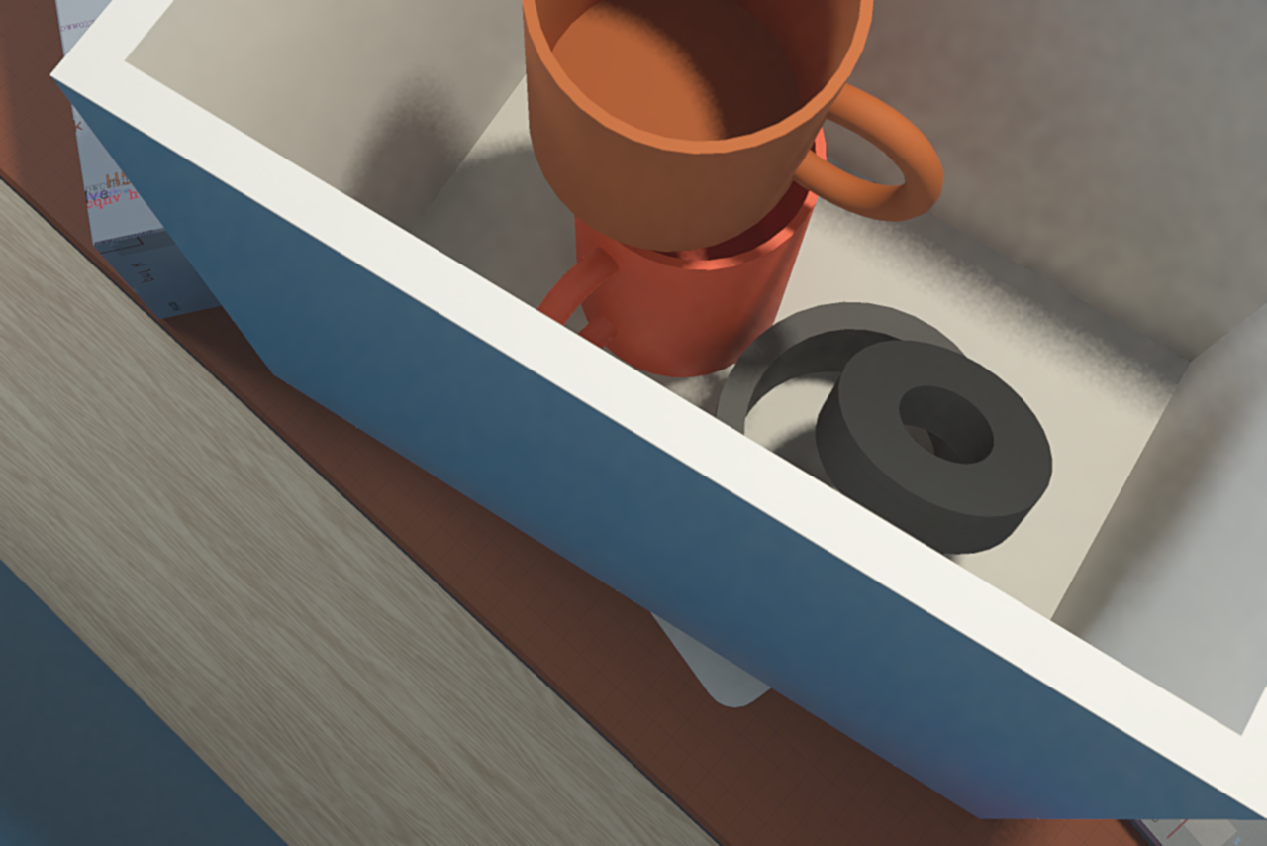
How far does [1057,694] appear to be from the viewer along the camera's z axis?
28.3 cm

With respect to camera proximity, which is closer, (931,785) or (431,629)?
(931,785)

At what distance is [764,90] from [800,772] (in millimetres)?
232

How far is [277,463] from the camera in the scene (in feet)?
4.447

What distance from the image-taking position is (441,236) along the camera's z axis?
1.763 feet

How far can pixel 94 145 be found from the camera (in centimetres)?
46.9

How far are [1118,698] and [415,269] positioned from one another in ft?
0.557

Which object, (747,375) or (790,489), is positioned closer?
(790,489)

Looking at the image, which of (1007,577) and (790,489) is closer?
(790,489)

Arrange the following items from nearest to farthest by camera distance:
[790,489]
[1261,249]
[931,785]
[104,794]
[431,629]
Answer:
[790,489], [1261,249], [931,785], [104,794], [431,629]

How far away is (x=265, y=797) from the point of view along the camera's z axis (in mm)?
1271

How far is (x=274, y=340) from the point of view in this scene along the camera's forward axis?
1.489 ft

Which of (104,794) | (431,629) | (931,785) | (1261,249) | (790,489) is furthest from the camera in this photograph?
(431,629)

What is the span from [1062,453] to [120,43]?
355mm

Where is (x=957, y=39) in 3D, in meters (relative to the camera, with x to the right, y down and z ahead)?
(0.102, -0.120, 0.440)

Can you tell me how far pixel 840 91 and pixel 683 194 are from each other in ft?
0.157

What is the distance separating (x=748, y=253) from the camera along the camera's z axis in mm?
422

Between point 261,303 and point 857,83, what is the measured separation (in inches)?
8.75

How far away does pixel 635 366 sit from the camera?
0.523 meters

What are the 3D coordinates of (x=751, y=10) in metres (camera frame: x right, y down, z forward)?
(0.036, -0.125, 0.428)

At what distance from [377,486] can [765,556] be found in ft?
0.744

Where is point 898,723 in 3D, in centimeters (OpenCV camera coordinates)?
(7.8, 8.9, 41.5)

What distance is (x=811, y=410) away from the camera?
522 mm
